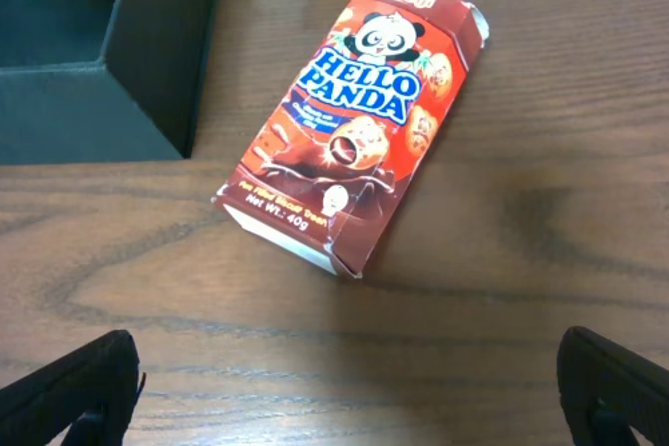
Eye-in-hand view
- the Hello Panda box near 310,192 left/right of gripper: left
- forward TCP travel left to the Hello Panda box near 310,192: 9.1 cm
